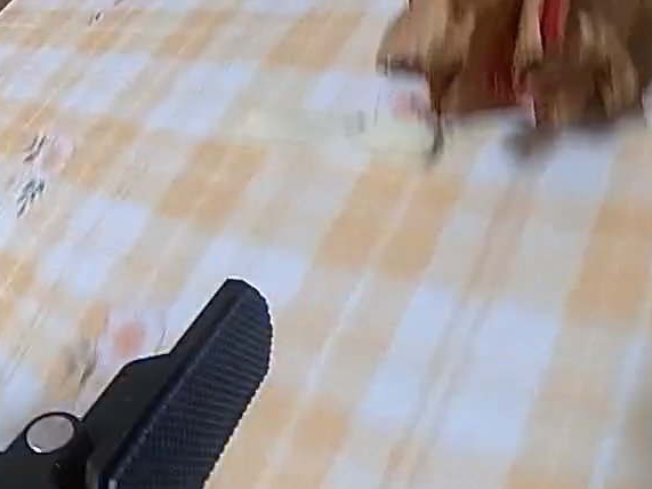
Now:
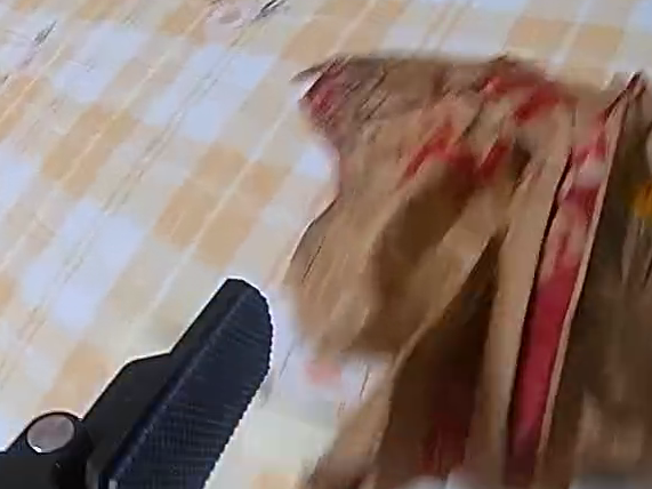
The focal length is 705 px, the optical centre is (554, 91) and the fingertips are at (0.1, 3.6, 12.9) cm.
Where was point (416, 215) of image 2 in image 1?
out of view
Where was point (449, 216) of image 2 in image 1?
out of view
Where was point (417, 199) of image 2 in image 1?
out of view
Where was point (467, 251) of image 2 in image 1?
out of view
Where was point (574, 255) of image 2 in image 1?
out of view
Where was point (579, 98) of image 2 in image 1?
out of view
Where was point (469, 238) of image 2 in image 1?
out of view
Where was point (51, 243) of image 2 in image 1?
[170, 93]
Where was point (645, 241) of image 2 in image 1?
out of view
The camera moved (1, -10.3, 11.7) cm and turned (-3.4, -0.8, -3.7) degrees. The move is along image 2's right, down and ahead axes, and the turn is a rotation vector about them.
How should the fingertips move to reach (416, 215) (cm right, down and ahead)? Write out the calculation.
In image 1: out of view, so can't triangulate
Depth: about 17.3 cm
Right of the camera = (x - centre x) * depth / focal length = (416 - 554) * 17.3 / 705 = -3.4 cm
Down from the camera = (y - centre y) * depth / focal length = (215 - 91) * 17.3 / 705 = 3.0 cm
Offset = (right, down, depth) - fingertips = (-3.4, 3.0, 17.3) - (0.1, 3.6, 12.9) = (-3.5, -0.6, 4.4) cm
Is that point where the fingertips would close? no
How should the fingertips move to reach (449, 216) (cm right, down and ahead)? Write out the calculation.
In image 1: out of view, so can't triangulate
Depth: about 17.3 cm
Right of the camera = (x - centre x) * depth / focal length = (449 - 554) * 17.3 / 705 = -2.6 cm
Down from the camera = (y - centre y) * depth / focal length = (216 - 91) * 17.3 / 705 = 3.1 cm
Offset = (right, down, depth) - fingertips = (-2.6, 3.1, 17.3) - (0.1, 3.6, 12.9) = (-2.7, -0.5, 4.4) cm
Is that point where the fingertips would close? no
